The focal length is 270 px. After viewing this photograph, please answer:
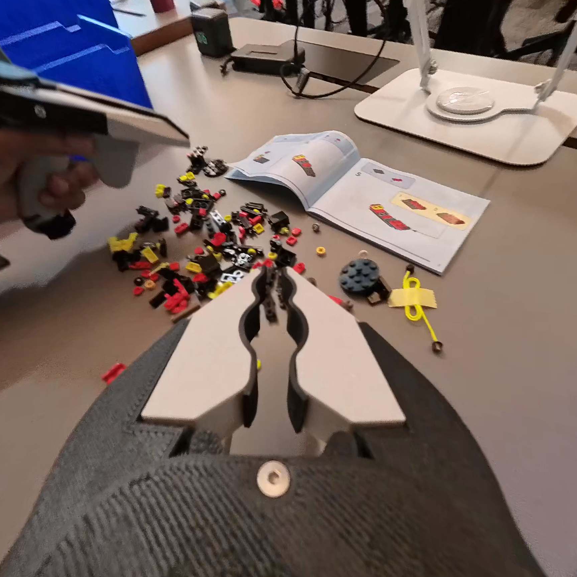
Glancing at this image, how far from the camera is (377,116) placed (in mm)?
358

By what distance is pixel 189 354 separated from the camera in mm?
79

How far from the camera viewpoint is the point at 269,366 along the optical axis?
0.192 meters

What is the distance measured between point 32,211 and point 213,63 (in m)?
0.500

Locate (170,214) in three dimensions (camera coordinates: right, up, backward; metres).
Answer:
(-0.133, 0.083, -0.296)

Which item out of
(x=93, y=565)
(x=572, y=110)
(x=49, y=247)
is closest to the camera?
(x=93, y=565)

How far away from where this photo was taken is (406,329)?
20.0cm

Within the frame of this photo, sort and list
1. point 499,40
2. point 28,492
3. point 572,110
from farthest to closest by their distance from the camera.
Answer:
point 499,40 > point 572,110 > point 28,492

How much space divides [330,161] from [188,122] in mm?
261

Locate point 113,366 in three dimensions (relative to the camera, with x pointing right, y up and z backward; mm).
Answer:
(-137, -60, -201)

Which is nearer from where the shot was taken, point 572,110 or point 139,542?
point 139,542

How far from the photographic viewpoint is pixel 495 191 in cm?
27.0

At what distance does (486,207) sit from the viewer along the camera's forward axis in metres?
0.259

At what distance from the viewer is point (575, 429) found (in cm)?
15.9

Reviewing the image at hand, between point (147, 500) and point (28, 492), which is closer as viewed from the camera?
point (147, 500)

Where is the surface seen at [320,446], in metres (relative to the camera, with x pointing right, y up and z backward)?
(0.019, -0.096, -0.162)

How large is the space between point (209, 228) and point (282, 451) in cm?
20.8

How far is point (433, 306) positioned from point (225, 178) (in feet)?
0.861

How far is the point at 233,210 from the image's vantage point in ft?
0.949

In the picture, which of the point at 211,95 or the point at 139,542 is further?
the point at 211,95

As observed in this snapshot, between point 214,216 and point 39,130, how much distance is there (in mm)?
142

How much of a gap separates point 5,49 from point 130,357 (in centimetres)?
54.3

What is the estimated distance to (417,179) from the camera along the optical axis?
0.933ft
